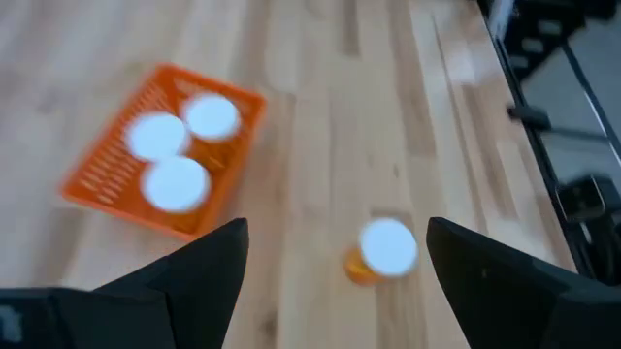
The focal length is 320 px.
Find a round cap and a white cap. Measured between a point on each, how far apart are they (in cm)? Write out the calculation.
Round cap: at (156, 136), depth ~ 25.0 cm
White cap: at (389, 248), depth ~ 24.2 cm
Difference across the image ~ 20.4 cm
Depth difference = 25.0 - 24.2 = 0.8 cm
Distance = sqrt(difference across the image**2 + depth difference**2) = sqrt(20.4**2 + 0.8**2) = 20.4 cm
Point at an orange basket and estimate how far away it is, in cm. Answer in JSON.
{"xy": [102, 184], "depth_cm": 26.2}
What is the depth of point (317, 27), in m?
0.454
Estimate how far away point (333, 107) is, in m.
0.388
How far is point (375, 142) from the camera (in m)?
0.373
